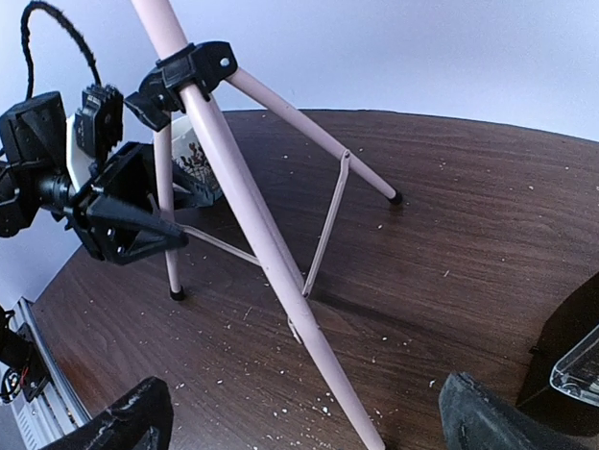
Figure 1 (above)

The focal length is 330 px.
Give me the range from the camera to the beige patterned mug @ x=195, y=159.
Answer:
49.0 cm.
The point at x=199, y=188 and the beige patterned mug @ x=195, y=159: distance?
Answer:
24.0 cm.
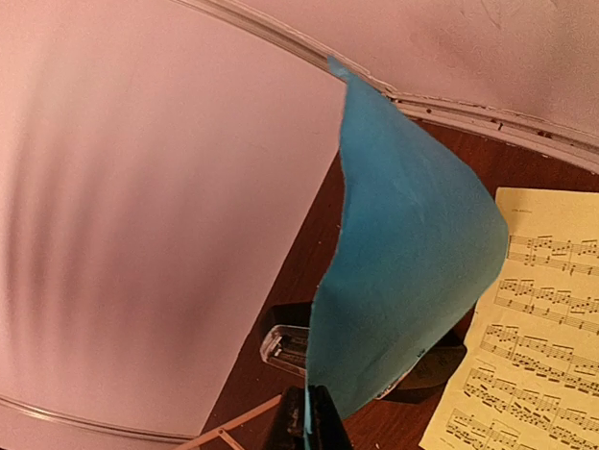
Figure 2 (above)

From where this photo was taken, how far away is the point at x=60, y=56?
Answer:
42.8 cm.
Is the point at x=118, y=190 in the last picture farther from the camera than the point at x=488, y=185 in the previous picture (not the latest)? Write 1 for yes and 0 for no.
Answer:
1
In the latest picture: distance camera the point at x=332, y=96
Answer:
61.5 cm.
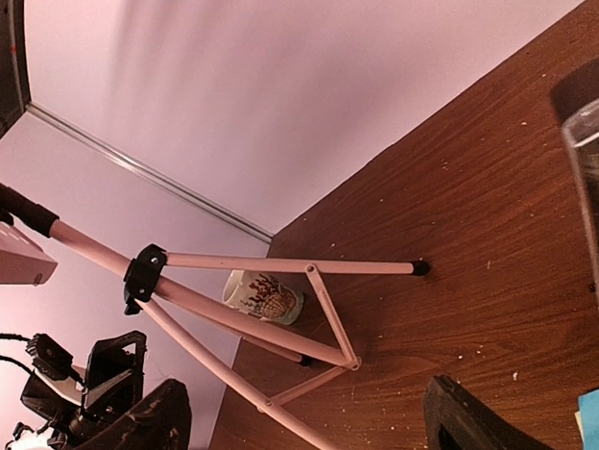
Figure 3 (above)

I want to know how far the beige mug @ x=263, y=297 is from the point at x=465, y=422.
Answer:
53.7 cm.
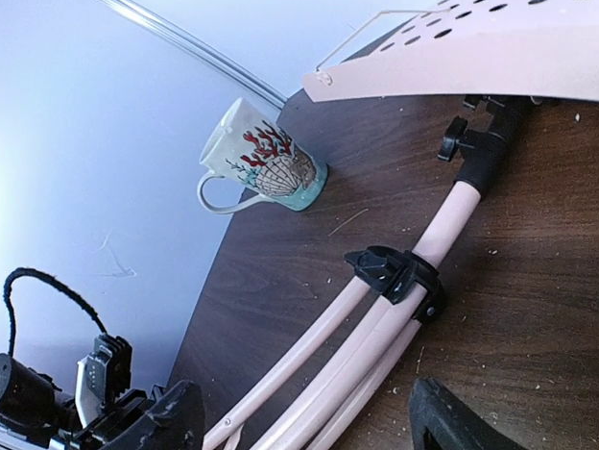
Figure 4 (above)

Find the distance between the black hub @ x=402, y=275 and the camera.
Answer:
16.0 cm.
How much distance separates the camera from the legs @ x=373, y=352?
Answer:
15.6 cm.
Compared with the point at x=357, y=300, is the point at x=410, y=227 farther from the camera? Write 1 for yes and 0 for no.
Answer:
1
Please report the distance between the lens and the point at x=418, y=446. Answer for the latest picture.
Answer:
8.0 cm.
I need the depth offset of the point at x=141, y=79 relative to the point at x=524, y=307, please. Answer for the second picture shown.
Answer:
25.1 cm.
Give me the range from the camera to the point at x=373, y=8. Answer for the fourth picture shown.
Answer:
43.8 cm.
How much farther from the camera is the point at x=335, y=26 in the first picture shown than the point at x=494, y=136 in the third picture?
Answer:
15.7 cm.
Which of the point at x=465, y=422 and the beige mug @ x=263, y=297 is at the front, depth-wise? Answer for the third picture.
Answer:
The point at x=465, y=422.
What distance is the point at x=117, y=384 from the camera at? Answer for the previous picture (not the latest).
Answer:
25.9 cm.
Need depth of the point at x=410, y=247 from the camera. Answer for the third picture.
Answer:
43.4 cm.
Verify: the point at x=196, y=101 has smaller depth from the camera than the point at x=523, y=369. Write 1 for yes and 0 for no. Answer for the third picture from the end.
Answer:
0
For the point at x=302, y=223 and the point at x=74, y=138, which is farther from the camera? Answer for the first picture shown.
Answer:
The point at x=302, y=223.
